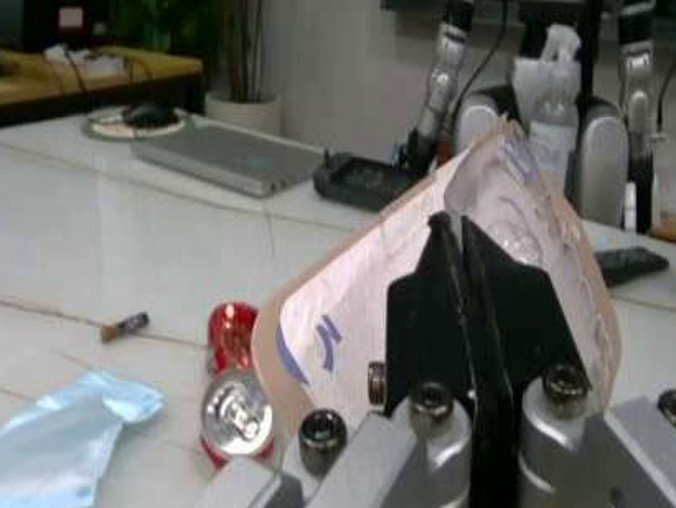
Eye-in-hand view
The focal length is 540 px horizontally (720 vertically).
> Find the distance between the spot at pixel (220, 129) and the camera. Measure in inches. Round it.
43 inches
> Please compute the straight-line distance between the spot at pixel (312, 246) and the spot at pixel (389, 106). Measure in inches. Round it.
88 inches
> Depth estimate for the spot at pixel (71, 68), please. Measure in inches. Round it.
70 inches
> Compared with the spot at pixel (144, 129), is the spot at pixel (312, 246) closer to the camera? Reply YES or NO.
YES
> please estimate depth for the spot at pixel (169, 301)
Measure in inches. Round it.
23 inches
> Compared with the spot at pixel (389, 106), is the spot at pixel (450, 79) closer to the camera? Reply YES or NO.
YES
